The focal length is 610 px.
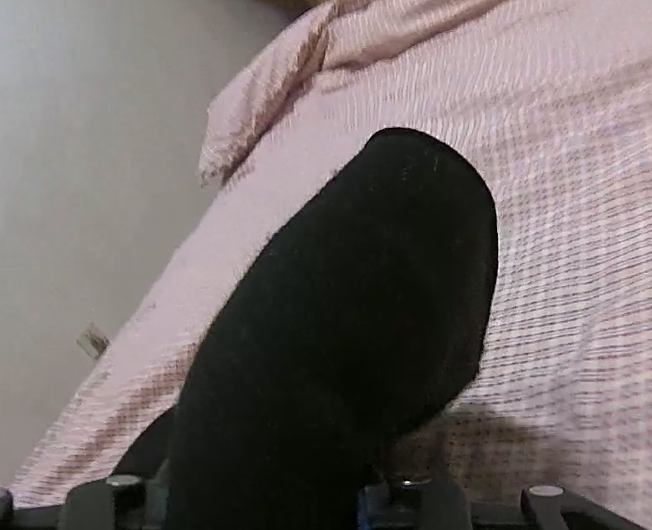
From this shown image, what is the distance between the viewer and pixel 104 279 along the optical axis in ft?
6.43

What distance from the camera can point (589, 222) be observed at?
1.191 feet

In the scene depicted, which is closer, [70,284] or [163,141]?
[70,284]

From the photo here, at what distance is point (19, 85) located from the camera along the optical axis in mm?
1896

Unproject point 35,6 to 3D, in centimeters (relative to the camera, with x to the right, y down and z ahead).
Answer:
(-110.2, -103.8, 203.6)

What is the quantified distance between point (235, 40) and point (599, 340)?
114.90 inches

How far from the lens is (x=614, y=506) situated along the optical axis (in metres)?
0.21

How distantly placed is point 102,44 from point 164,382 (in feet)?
6.85

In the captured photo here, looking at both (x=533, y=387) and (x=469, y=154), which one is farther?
(x=469, y=154)

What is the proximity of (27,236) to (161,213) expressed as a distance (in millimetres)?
567

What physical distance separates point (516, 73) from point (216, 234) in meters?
0.49

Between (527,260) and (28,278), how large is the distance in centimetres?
172.8

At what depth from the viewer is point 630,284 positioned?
0.989ft

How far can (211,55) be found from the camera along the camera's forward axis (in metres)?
2.73

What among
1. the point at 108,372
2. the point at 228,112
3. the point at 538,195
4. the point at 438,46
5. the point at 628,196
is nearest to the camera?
the point at 628,196

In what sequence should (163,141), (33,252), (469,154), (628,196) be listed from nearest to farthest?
(628,196) < (469,154) < (33,252) < (163,141)

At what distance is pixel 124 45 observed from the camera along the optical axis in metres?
2.33

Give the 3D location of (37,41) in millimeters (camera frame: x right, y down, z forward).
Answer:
(-1056, -863, 2001)

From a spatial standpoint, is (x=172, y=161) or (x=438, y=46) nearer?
(x=438, y=46)

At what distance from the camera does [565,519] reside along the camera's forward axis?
0.08 metres

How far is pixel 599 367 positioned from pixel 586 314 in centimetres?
4.0

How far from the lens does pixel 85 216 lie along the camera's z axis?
197.0 centimetres

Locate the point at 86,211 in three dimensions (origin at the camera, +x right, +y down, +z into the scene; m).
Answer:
(-0.819, -0.195, 1.982)
